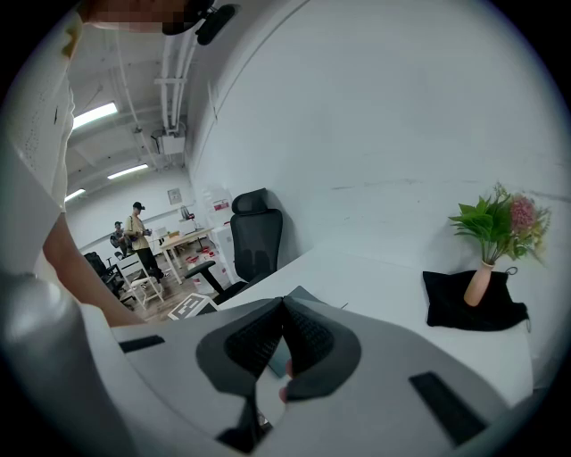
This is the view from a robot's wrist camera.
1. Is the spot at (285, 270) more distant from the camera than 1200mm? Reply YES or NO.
NO.
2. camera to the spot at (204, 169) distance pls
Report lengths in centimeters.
The spot at (204, 169) sits 202.2cm from the camera.
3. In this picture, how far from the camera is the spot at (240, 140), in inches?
Looking through the camera, the spot at (240, 140) is about 37.3in away.
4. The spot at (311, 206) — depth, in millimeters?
From the viewpoint of this photo, the spot at (311, 206) is 663mm away.
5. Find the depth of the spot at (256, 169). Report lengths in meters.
The spot at (256, 169) lies at roughly 0.908m from the camera.
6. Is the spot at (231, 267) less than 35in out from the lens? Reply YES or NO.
NO.
